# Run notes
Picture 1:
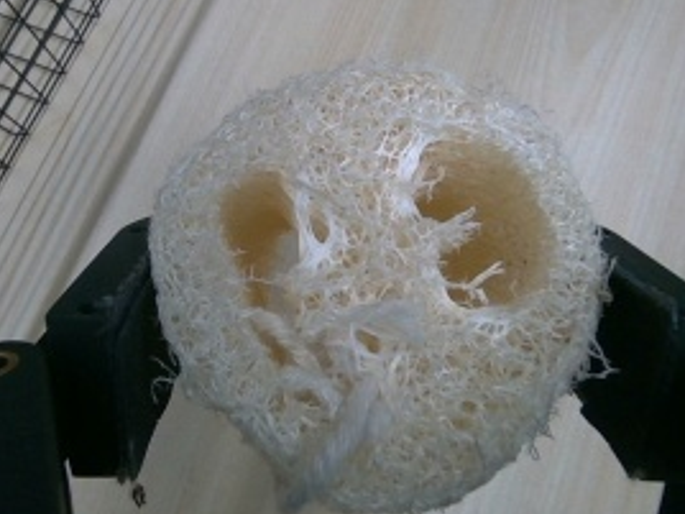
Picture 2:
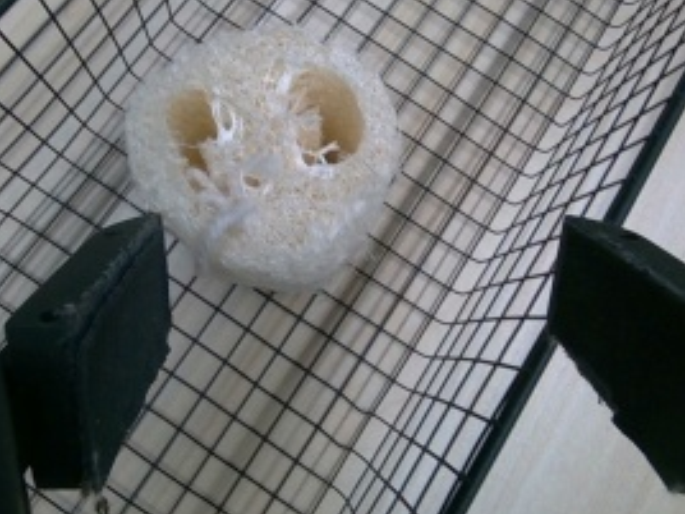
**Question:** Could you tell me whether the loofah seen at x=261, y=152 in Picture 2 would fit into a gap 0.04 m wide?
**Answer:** nope

